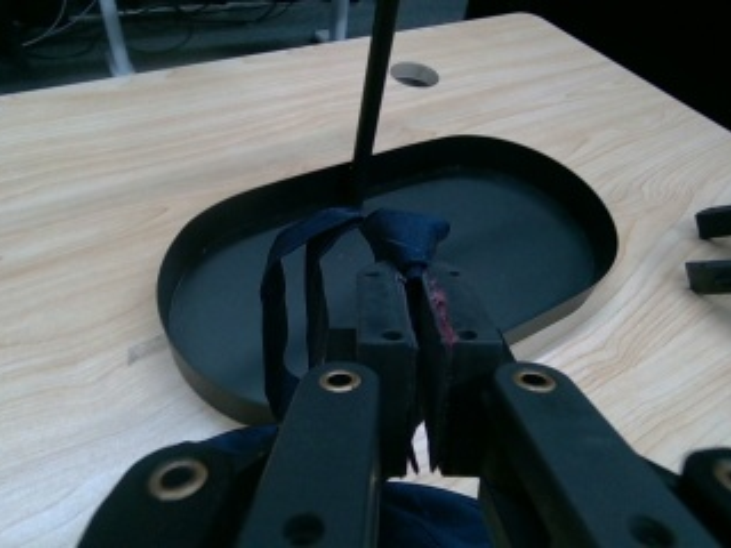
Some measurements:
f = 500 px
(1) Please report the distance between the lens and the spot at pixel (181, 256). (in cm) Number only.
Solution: 28.3
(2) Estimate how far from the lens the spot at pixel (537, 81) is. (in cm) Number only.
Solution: 51.8
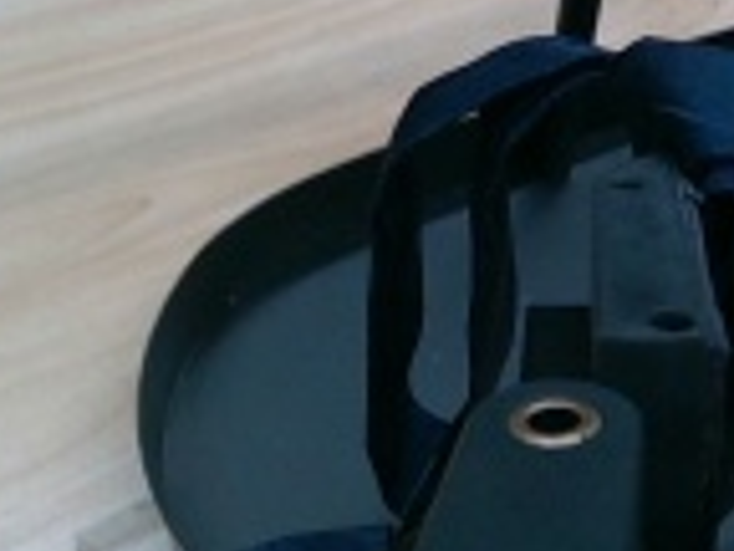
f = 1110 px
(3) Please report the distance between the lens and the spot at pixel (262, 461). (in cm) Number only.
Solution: 30.5
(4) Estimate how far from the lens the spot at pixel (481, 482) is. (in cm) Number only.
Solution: 6.7
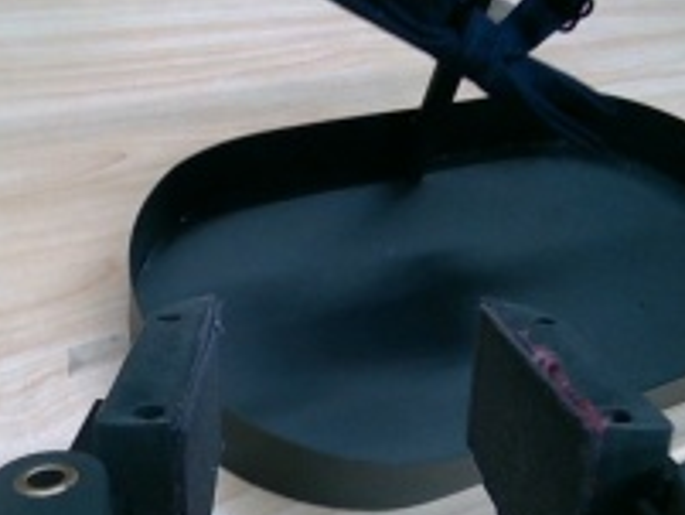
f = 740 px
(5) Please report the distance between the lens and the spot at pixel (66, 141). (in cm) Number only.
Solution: 31.6
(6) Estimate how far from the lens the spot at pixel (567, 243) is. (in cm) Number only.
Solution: 33.8
